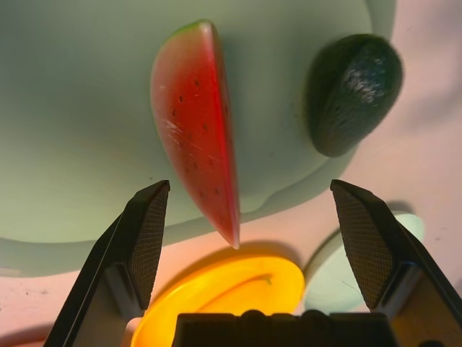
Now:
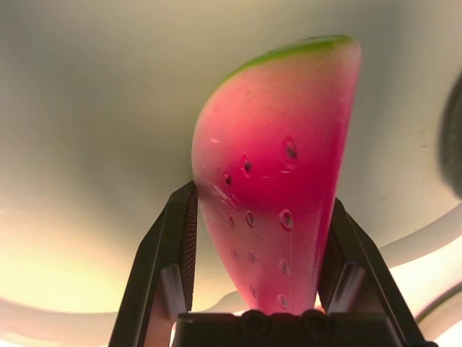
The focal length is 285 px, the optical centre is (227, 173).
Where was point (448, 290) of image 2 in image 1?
[336, 225]
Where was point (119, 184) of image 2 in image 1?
[78, 138]
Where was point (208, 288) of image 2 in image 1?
hidden
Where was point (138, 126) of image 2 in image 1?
[93, 93]
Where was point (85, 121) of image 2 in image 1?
[52, 87]
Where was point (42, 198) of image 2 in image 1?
[14, 149]
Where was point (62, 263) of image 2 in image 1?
[30, 206]
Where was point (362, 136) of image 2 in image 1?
[258, 104]
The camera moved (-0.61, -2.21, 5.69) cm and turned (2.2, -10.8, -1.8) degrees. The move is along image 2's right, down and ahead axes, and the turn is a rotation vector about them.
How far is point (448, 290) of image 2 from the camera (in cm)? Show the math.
Same point in image 1: (336, 225)
Lens distortion: small
Without the rotation = (336, 225) rotated by (-2.2, 10.8, 1.8) degrees = (402, 247)
Disparity in x = 402 - 448 = -46 px
Pixels from centre = 402 - 227 = 175 px
Depth = (focal length * move right - pixels from centre * move ahead) / disparity = (285 * (-0.61) - 175 * 5.69) / (-46) = (-173.85 - 995.75) / (-46) = -1169.6 / (-46) = 25.4 cm
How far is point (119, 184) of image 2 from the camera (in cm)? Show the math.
Same point in image 1: (78, 138)
Lens distortion: small
Without the rotation = (78, 138) rotated by (-2.2, 10.8, 1.8) degrees = (142, 148)
Disparity in y = 148 - 184 = -36 px
Pixels from centre = 148 - 173 = -25 px
Depth = (focal length * move down - pixels from centre * move ahead) / disparity = (285 * (-2.21) - (-25) * 5.69) / (-36) = (-629.85 - (-142.25)) / (-36) = -487.6 / (-36) = 13.5 cm
